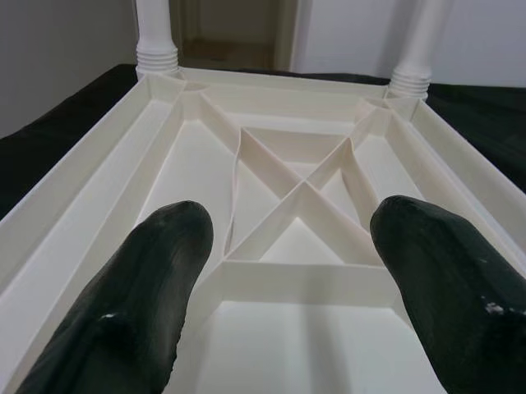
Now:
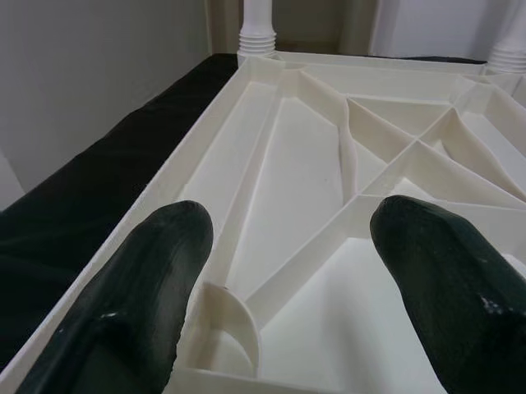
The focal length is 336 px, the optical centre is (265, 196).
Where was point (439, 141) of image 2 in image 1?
[338, 171]
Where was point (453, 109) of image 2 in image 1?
[348, 140]
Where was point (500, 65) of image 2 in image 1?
[400, 88]
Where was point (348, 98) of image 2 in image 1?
[242, 129]
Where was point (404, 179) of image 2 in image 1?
[297, 219]
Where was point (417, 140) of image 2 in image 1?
[305, 181]
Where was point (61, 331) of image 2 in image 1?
on the gripper
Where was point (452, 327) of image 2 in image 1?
on the gripper
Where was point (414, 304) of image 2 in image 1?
on the gripper
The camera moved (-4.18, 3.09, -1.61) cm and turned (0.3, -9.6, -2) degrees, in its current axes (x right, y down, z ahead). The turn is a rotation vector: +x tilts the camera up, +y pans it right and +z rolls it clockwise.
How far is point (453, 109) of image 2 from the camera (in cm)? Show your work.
Same point in image 1: (348, 140)
Lens distortion: small
Corrected for the turn = (348, 140) rotated by (-0.3, 9.6, 2) degrees = (413, 143)
Shift in x = 413 - 453 = -40 px
Pixels from centre = 413 - 265 = 148 px
Depth = (focal length * move right - pixels from centre * move ahead) / shift = (336 * (-4.18) - 148 * (-1.61)) / (-40) = (-1404.48 - (-238.28)) / (-40) = -1166.2 / (-40) = 29.2 cm
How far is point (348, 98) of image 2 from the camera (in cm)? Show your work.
Same point in image 1: (242, 129)
Lens distortion: small
Corrected for the turn = (242, 129) rotated by (-0.3, 9.6, 2) degrees = (301, 131)
Shift in x = 301 - 348 = -47 px
Pixels from centre = 301 - 265 = 36 px
Depth = (focal length * move right - pixels from centre * move ahead) / shift = (336 * (-4.18) - 36 * (-1.61)) / (-47) = (-1404.48 - (-57.96)) / (-47) = -1346.52 / (-47) = 28.6 cm
